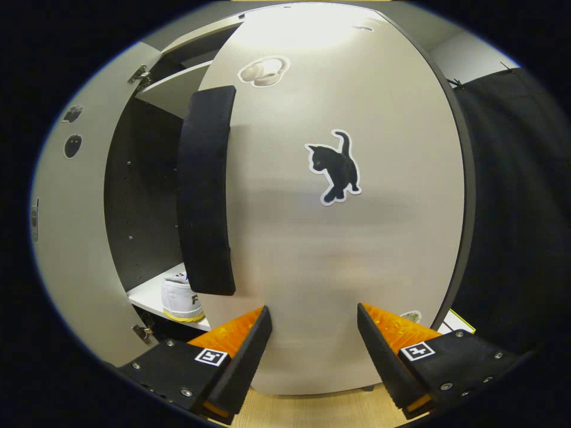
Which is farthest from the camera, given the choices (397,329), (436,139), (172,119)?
(172,119)

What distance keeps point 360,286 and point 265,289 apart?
3.09 inches

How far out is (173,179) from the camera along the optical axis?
1.467 ft

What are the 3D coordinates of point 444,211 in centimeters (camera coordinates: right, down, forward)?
(14.0, -0.3, 12.5)

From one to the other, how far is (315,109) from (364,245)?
0.12 metres

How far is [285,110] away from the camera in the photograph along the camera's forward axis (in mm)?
124

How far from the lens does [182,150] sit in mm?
106

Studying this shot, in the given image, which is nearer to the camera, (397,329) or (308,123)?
(397,329)

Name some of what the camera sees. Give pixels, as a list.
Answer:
- cabinet shelf (150, 294)
- white shoe (182, 297)

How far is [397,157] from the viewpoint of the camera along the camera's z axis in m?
0.12

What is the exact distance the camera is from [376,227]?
131mm

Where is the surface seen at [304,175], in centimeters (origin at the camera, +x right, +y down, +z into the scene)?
(1.3, -3.1, 13.0)

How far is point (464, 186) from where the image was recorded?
0.12m

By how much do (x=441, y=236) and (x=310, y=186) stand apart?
0.427 feet

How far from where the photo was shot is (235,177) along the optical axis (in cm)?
13.3

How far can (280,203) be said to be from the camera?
133 millimetres

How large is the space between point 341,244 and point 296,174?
67 millimetres

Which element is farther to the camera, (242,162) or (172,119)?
(172,119)
